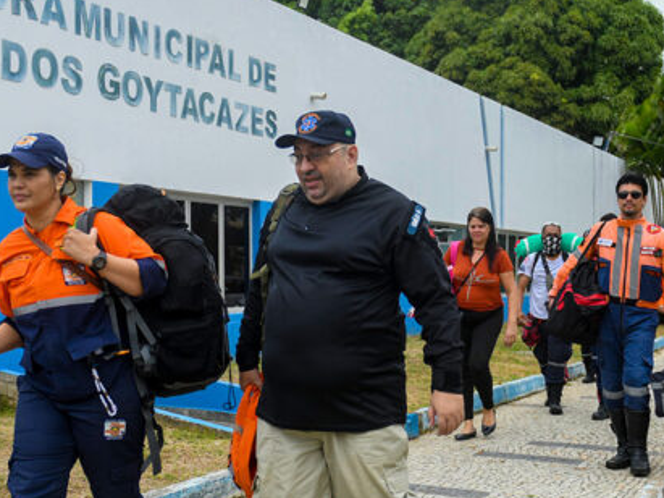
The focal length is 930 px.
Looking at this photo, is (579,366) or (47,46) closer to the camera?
(47,46)

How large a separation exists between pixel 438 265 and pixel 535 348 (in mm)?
7016

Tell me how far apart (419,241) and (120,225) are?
1.10 m

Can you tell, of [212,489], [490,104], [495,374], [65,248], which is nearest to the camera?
[65,248]

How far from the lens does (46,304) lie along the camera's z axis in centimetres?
337

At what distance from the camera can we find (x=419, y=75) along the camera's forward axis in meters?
17.6

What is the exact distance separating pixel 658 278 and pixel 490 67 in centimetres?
3043

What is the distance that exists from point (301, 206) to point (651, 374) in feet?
12.5

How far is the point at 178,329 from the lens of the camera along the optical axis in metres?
3.49

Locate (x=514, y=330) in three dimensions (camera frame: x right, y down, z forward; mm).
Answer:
(1380, 617, 7004)

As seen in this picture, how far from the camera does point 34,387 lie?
11.2ft

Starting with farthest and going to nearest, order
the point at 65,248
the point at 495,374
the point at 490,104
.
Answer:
the point at 490,104, the point at 495,374, the point at 65,248

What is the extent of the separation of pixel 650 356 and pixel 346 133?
380 centimetres

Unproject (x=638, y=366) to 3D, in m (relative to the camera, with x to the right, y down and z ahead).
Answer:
(2.08, 0.79, 6.25)

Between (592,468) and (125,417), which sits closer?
(125,417)

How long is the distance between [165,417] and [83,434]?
458 cm

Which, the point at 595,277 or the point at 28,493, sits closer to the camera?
the point at 28,493

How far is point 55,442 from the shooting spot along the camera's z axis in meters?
3.37

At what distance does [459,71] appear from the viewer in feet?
121

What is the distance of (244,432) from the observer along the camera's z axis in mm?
3584

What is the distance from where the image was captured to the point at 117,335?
342 cm

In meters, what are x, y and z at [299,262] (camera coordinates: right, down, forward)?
(-0.11, 0.05, 3.35)

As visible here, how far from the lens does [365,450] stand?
325 centimetres
